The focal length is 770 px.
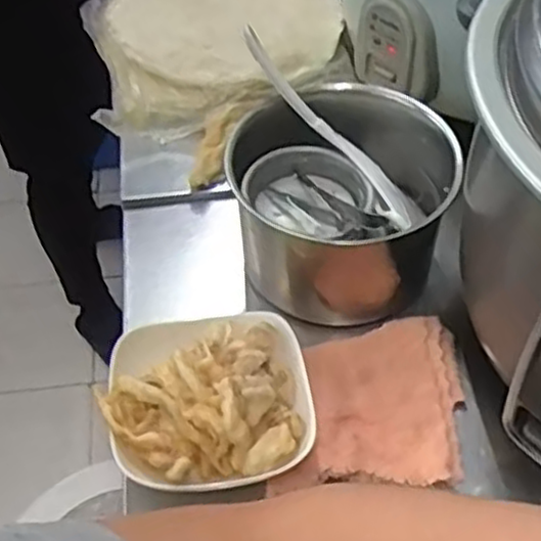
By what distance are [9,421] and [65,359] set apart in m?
0.173

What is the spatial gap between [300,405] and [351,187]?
20.3 centimetres

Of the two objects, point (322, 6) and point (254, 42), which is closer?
point (254, 42)

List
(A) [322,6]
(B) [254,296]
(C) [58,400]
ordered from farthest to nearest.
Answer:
(C) [58,400] > (A) [322,6] > (B) [254,296]

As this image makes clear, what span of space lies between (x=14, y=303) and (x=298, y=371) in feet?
4.110

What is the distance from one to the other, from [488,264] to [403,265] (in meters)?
0.088

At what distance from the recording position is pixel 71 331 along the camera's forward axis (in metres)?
1.648

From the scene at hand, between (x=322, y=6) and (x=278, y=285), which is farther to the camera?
(x=322, y=6)

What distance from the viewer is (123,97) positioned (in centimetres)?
84.2

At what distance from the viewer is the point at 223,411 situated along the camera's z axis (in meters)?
0.538

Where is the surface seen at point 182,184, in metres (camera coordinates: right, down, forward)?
(-0.091, -0.089, 0.793)

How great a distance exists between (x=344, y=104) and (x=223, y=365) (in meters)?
0.273

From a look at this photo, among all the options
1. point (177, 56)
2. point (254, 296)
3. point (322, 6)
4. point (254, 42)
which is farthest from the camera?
point (322, 6)

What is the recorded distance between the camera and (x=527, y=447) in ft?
1.785

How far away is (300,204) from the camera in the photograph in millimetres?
681

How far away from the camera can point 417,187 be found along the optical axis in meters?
0.735

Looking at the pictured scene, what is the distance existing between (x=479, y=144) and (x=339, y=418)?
231 millimetres

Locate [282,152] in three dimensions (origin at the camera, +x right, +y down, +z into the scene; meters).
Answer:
(0.011, -0.107, 0.698)

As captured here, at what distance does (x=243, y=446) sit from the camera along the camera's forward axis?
0.544m

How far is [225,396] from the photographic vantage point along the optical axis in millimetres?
550

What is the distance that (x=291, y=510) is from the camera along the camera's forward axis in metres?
0.300

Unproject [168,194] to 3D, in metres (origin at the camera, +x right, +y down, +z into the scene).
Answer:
(-0.104, -0.077, 0.785)

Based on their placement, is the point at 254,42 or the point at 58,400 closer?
the point at 254,42
